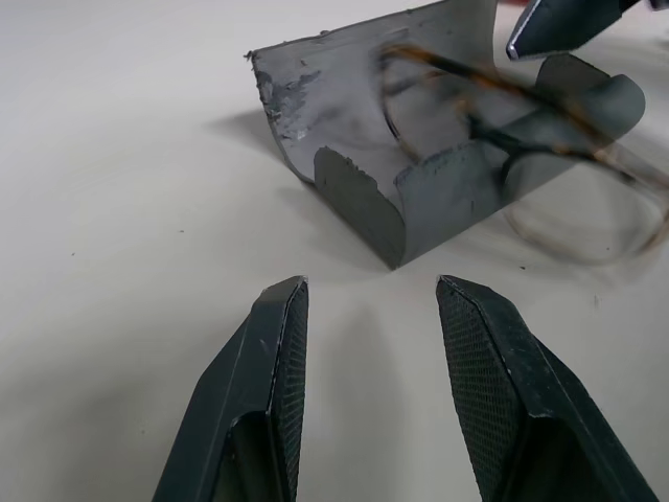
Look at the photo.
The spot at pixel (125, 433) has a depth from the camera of eleven centimetres.
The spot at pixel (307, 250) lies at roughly fifteen centimetres from the camera.
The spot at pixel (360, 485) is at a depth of nine centimetres.
